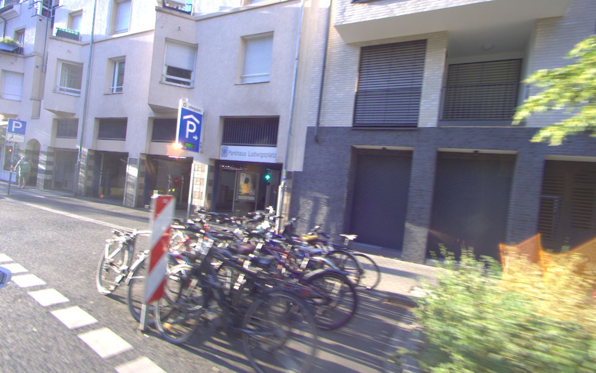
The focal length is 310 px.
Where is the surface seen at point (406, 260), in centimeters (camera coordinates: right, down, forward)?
(277, 163, 795)

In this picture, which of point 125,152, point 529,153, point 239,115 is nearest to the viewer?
point 529,153

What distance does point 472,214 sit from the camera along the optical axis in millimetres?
7853

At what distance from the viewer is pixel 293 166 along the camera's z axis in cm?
962

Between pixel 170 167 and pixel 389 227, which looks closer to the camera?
pixel 389 227

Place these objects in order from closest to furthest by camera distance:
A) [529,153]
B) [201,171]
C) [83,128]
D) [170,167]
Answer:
[529,153]
[201,171]
[83,128]
[170,167]

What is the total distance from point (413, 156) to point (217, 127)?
686cm

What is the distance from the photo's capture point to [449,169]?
814cm

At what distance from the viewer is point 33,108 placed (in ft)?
58.7

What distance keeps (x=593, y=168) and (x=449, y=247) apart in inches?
145

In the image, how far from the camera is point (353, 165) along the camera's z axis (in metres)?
9.13

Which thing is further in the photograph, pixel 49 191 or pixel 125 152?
pixel 49 191

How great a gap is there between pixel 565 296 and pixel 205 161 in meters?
10.5

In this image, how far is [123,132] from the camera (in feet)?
46.4

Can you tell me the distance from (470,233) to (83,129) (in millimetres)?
17162

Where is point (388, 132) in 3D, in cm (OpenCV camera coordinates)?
(242, -164, 831)

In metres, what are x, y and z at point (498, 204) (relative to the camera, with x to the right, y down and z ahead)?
(4.95, 0.22, 7.64)

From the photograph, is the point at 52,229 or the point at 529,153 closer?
the point at 529,153

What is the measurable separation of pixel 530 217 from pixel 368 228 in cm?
385

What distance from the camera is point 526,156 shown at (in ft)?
22.5

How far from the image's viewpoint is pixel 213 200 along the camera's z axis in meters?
11.6

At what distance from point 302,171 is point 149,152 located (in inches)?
294

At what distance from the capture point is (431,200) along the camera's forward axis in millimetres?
7736
